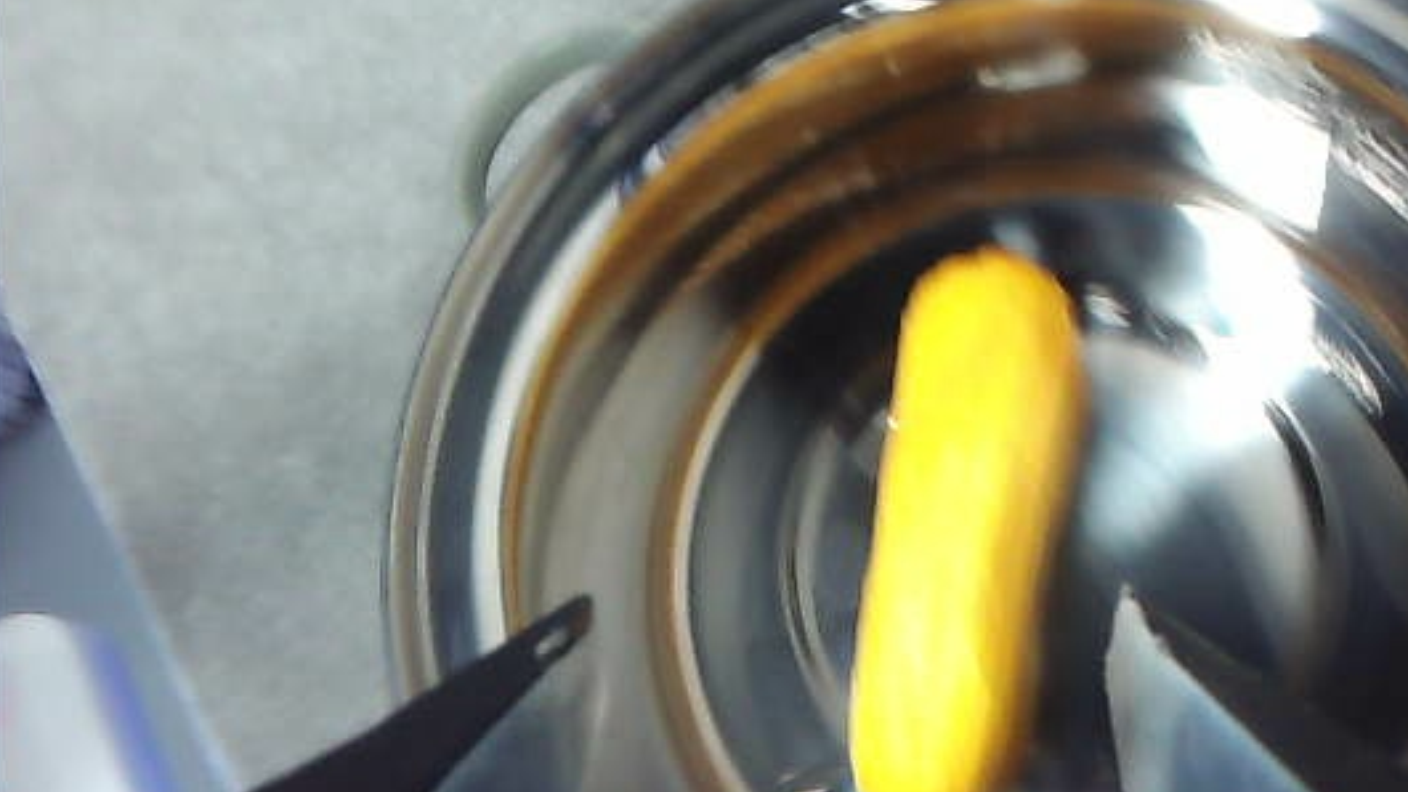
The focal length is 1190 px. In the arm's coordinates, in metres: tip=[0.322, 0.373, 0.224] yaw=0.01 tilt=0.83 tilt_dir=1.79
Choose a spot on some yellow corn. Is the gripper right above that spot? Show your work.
Yellow corn: pixel (968, 532)
Going straight down, the gripper lands at: (993, 782)
Gap right in the picture ≈ -0.001 m
Gap up in the picture ≈ 0.048 m
Picture right, in the arm's axes = (cos(yaw), sin(yaw)) = (cos(0.01), sin(0.01)) = (1.000, 0.010)
Picture up, in the arm's axes = (-sin(yaw), cos(yaw)) = (-0.010, 1.000)
Move = gap right × picture right + gap up × picture up = -0.001 × (1.000, 0.010) + 0.048 × (-0.010, 1.000) = (-0.001, 0.048) m
New position = tip + move = (0.322, 0.373) + (-0.001, 0.048) = (0.321, 0.421) m
Length of the move = √((-0.001)² + 0.048²) = 0.048 m
Lined up (within 0.02 m)? 0.048 ≥ 0.02, so no
